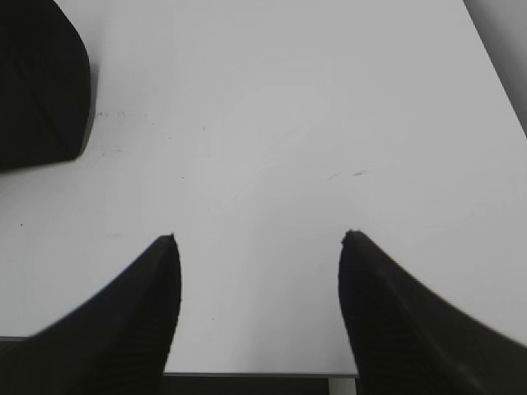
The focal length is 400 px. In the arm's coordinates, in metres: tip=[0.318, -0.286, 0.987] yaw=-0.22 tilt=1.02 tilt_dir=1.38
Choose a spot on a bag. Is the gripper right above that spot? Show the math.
Bag: pixel (36, 82)
Where the gripper would land: (270, 379)
Error right in the picture ≈ -0.191 m
Error up in the picture ≈ 0.221 m
Picture right, in the arm's axes = (cos(yaw), sin(yaw)) = (cos(-0.22), sin(-0.22)) = (0.976, -0.218)
Picture up, in the arm's axes = (-sin(yaw), cos(yaw)) = (0.218, 0.976)
Move = error right · picture right + error up · picture up = -0.191 · (0.976, -0.218) + 0.221 · (0.218, 0.976) = (-0.138, 0.257) m
Target = tip + move = (0.318, -0.286) + (-0.138, 0.257) = (0.180, -0.029) m
Length of the move = √((-0.138)² + 0.257²) = 0.292 m
Lined up (within 0.02 m)? 0.292 ≥ 0.02, so no
